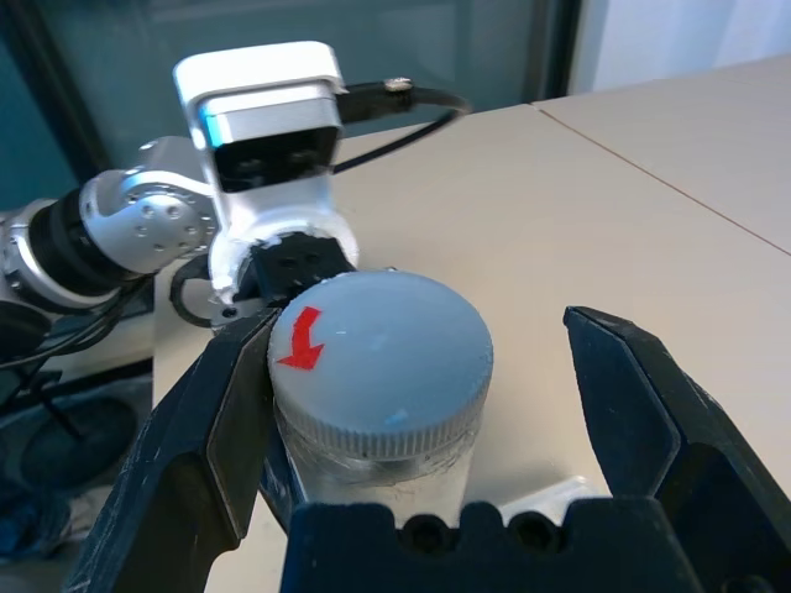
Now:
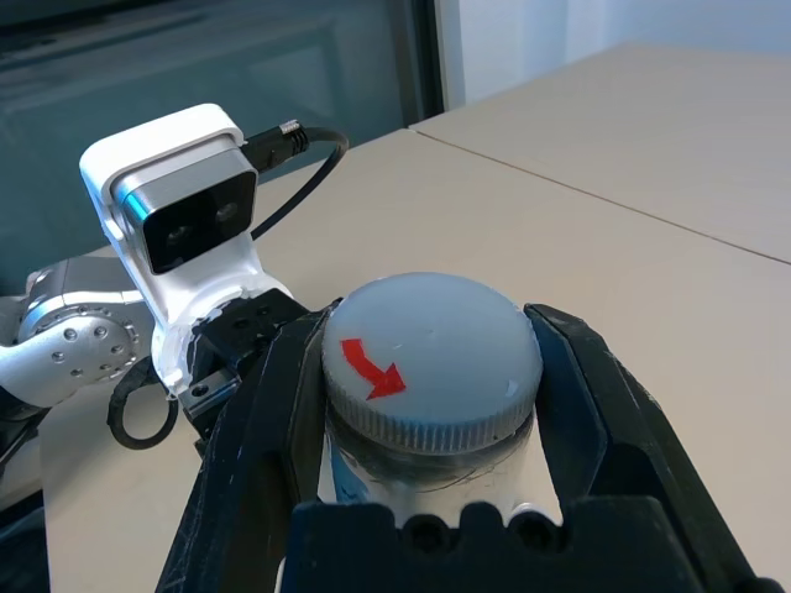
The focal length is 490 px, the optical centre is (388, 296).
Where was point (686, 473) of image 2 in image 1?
on the gripper
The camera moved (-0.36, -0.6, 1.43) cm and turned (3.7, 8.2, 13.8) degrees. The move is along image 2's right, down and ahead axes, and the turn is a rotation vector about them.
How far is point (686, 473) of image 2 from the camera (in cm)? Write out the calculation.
In image 1: it moves with the camera, so can't triangulate
Estimated depth ≈ 7.5 cm
